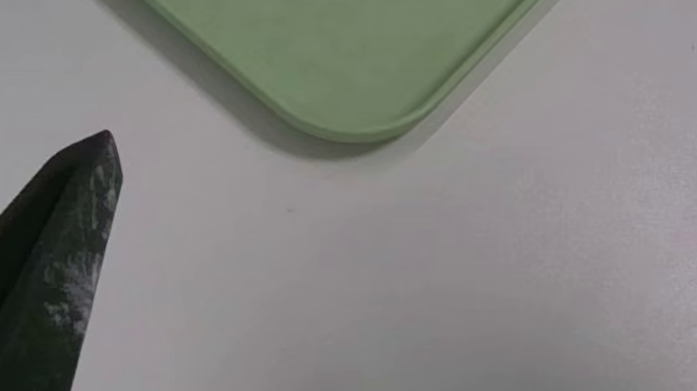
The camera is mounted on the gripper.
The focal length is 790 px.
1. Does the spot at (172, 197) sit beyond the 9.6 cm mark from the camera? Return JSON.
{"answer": true}
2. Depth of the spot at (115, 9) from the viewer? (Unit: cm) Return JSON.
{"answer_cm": 25.7}
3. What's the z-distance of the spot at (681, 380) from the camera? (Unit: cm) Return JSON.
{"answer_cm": 22.8}
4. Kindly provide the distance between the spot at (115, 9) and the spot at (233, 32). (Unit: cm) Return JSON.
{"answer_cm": 4.0}
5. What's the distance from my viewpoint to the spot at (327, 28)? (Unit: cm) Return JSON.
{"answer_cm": 25.8}
